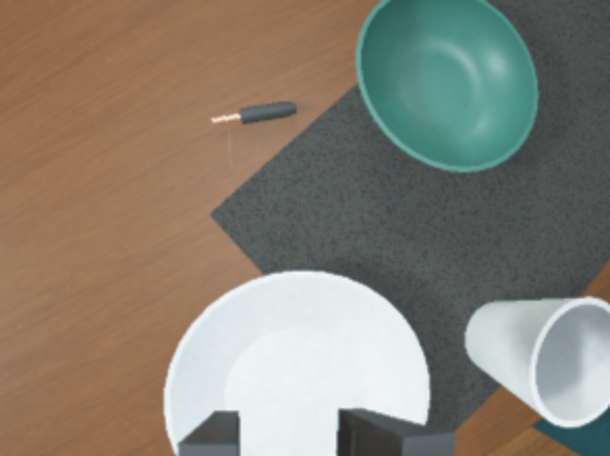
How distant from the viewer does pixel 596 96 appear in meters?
0.358

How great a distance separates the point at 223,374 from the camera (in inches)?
12.06

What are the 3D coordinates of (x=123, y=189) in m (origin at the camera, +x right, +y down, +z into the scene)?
(-0.113, -0.025, 0.311)

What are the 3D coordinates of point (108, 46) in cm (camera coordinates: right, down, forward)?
(-12.6, -12.2, 31.4)

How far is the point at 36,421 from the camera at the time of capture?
29.5 cm

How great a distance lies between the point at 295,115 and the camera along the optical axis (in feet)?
1.073

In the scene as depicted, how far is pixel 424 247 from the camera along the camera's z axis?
0.332 m

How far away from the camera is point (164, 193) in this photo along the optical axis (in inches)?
12.36

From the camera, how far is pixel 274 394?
312 mm

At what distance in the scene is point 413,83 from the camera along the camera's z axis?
333mm
